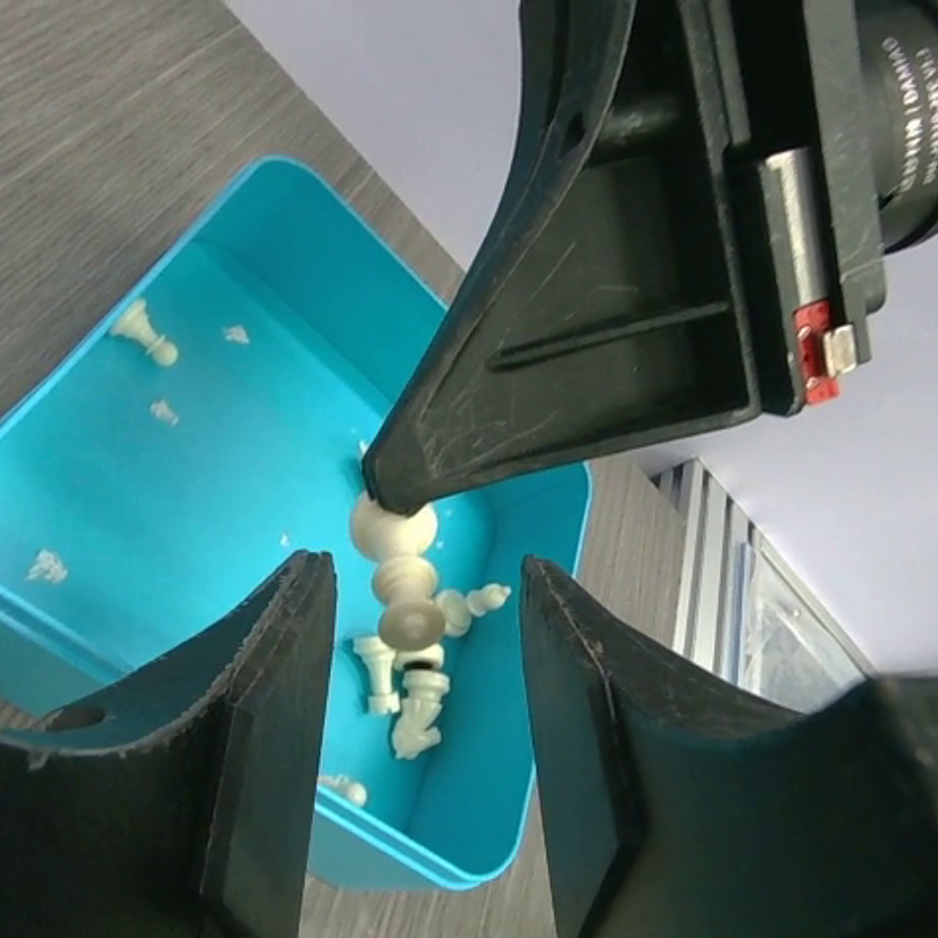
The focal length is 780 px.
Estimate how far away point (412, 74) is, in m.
0.389
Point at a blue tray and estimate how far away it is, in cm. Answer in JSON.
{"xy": [135, 495], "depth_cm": 24.6}
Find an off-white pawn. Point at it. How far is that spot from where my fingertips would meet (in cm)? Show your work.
Where the fingertips would meet: at (425, 574), depth ≈ 14.9 cm
Off-white pawn: at (135, 327), depth ≈ 25.6 cm
Ahead = object depth - fingertip depth = 25.6 - 14.9 = 10.7 cm
Right of the fingertips ≈ -9.8 cm
Down from the fingertips ≈ -6.8 cm
Straight-line distance = √(ahead² + right² + down²) = √(10.7² + (-9.8)² + (-6.8)²) = 16.0 cm
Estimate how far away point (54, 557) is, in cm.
22.2
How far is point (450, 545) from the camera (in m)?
0.338
